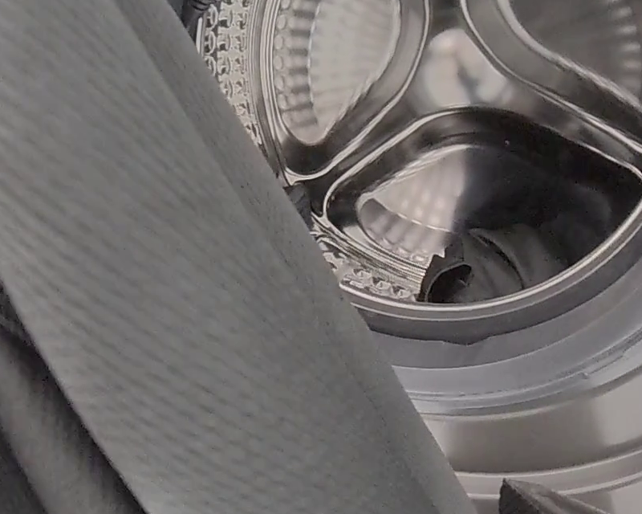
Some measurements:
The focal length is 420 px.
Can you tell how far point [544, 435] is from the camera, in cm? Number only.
18.9
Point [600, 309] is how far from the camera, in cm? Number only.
16.5
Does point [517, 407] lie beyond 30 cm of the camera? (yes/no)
No.
